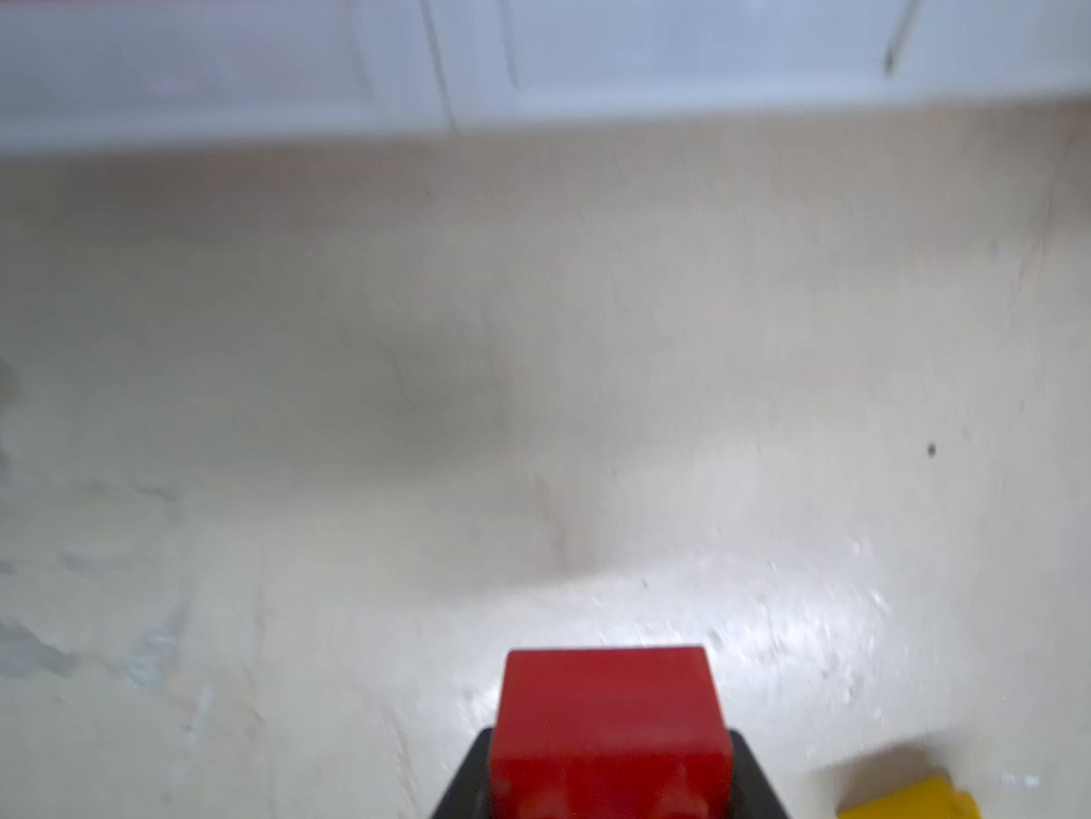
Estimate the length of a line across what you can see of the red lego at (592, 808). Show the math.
True span ≈ 3.1 cm
Edges: (493, 808), (726, 808)
Apparent span = 726 - 493 = 233 px
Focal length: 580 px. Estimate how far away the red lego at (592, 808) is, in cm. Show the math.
Distance = focal length · true span / apparent span = 580 · 3.1 / 233 = 7.7 cm
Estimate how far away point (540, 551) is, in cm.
17.6
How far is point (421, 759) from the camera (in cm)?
17.9
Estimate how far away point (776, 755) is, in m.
0.189
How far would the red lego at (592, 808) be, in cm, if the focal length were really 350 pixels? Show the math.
Distance = focal length · true span / apparent span = 350 · 3.1 / 233 = 4.7 cm
